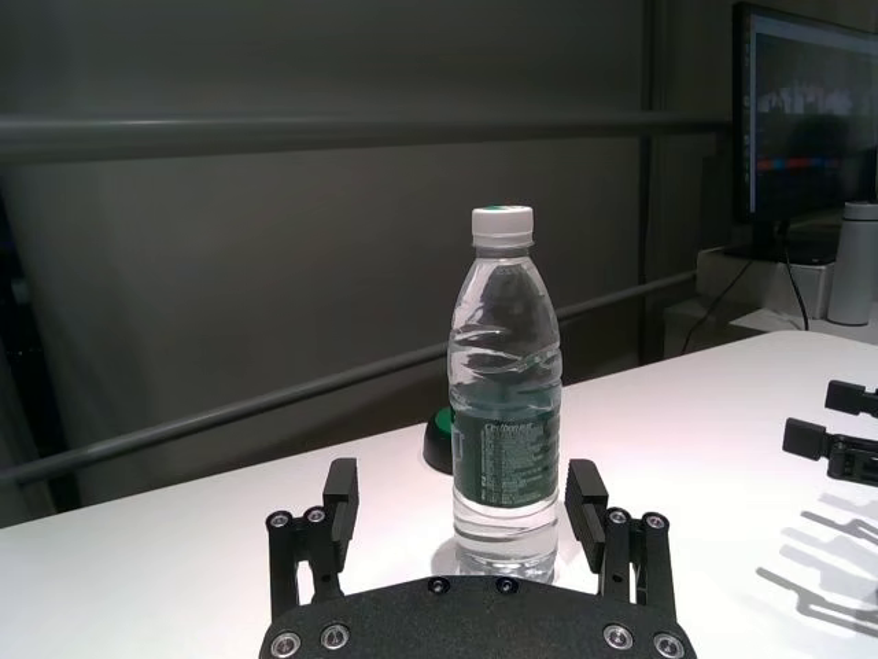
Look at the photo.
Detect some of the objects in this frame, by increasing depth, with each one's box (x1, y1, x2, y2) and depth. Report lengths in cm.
clear plastic water bottle: [447, 206, 562, 582], 28.5 cm
green and black button: [423, 408, 453, 475], 45.2 cm
gray cylindrical bottle: [827, 203, 878, 325], 96.7 cm
black computer monitor: [733, 3, 878, 264], 101.4 cm
white box: [697, 248, 834, 319], 110.7 cm

